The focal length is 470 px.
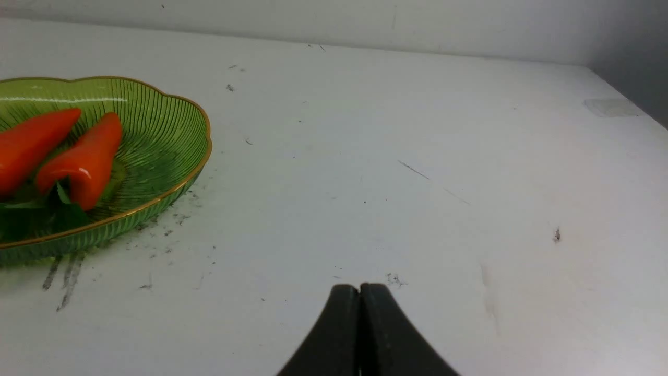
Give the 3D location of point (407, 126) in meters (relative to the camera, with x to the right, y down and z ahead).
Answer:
(0.072, -0.080, 0.535)

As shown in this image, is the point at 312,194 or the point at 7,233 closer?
the point at 7,233

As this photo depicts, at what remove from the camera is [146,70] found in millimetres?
591

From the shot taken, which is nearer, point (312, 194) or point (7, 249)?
point (7, 249)

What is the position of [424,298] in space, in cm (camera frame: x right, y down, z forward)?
(5.5, 6.9, 32.2)

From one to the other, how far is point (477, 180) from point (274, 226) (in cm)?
20.6

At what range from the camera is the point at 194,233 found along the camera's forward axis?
1.157 feet

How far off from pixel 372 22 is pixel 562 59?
12.45 inches

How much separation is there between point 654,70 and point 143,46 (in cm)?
80.1

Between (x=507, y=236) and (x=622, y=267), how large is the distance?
0.09m

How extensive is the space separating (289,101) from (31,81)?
25.6 cm

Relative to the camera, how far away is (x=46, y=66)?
57.3 centimetres

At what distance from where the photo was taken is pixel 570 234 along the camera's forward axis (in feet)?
1.31

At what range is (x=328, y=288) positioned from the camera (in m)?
0.32

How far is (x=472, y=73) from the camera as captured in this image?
2.307ft

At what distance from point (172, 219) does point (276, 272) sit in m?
0.10

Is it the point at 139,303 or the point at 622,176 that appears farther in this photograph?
the point at 622,176

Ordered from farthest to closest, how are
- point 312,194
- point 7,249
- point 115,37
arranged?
point 115,37
point 312,194
point 7,249

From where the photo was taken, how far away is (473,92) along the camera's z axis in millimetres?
642

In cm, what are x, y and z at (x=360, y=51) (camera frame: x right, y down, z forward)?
(2.5, -22.5, 73.4)

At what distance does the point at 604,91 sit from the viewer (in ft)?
2.28

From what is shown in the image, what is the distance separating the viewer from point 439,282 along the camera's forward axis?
0.34 meters

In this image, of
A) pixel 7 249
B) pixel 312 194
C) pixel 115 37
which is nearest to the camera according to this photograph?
pixel 7 249
